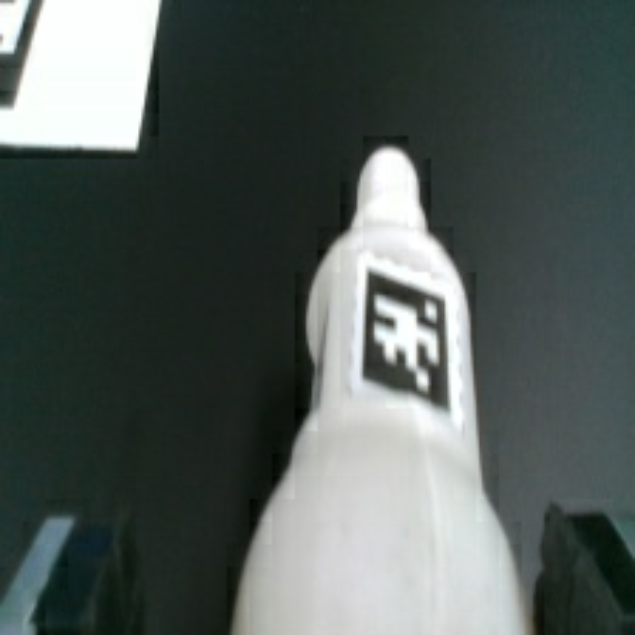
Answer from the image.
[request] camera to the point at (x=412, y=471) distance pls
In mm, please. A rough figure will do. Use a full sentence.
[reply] The distance from the camera to the point at (x=412, y=471) is 78 mm.
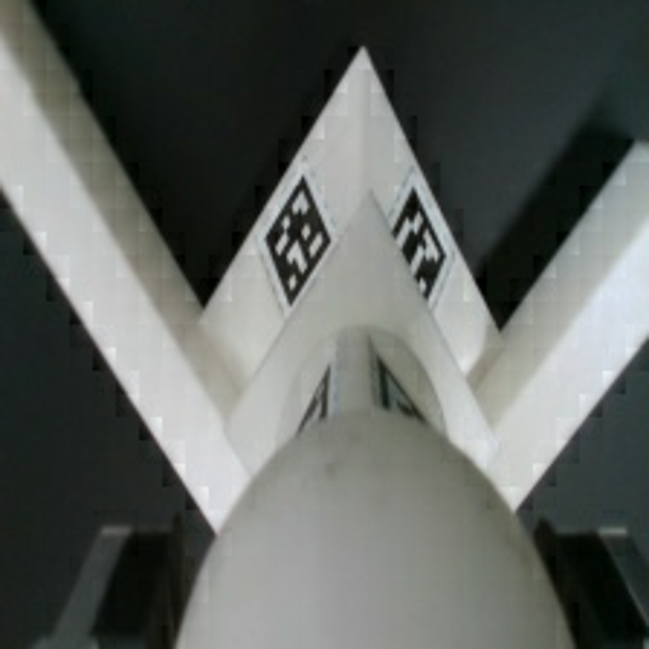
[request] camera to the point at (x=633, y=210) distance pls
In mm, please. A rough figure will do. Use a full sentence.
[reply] The distance from the camera to the point at (x=633, y=210) is 159 mm.
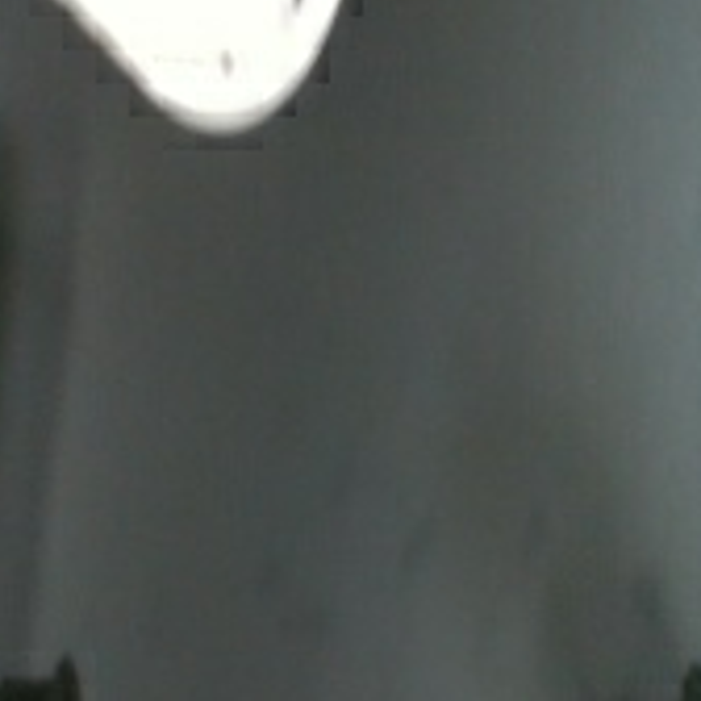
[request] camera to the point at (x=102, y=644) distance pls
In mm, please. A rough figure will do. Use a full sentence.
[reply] The distance from the camera to the point at (x=102, y=644) is 226 mm.
